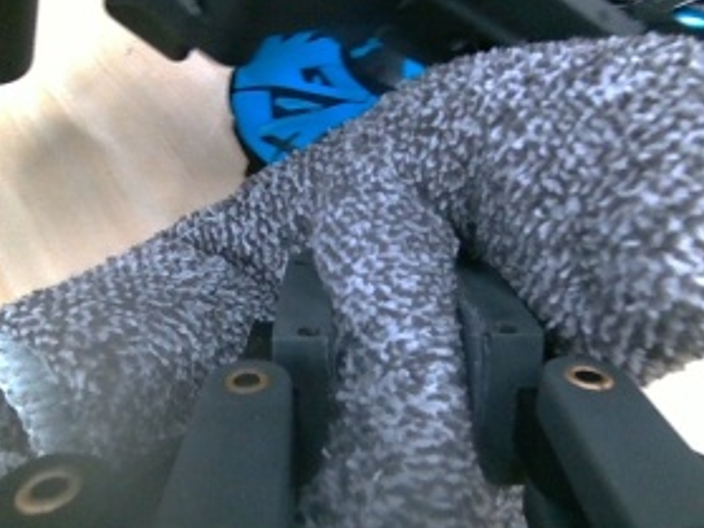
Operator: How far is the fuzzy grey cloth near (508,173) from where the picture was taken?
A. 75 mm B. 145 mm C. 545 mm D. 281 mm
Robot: A
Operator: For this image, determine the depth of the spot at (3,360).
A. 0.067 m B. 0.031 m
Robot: A
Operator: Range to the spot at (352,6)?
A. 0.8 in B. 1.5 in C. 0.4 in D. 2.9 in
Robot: D
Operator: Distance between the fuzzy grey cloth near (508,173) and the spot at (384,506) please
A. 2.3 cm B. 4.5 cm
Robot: B
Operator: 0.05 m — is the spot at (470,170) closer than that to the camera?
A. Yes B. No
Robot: B
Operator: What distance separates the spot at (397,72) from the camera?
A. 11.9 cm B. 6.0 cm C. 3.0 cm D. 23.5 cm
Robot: A
